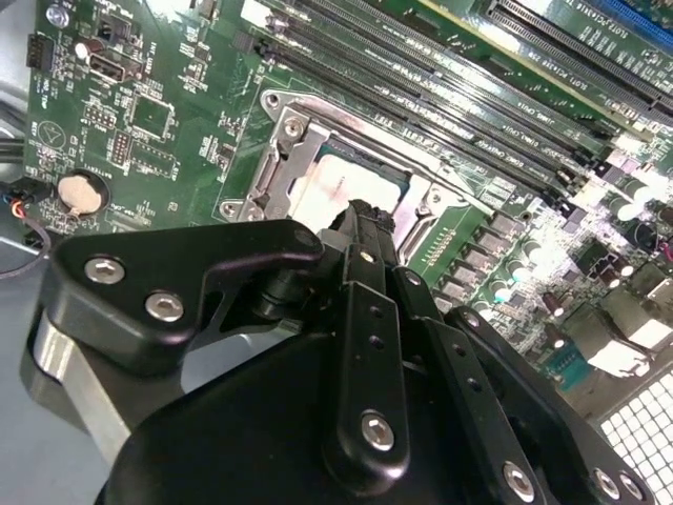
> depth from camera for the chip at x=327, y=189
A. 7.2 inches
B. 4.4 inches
A.
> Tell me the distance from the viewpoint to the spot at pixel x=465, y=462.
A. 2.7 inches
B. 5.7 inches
A.
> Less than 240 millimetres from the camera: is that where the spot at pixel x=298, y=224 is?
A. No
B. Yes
B.
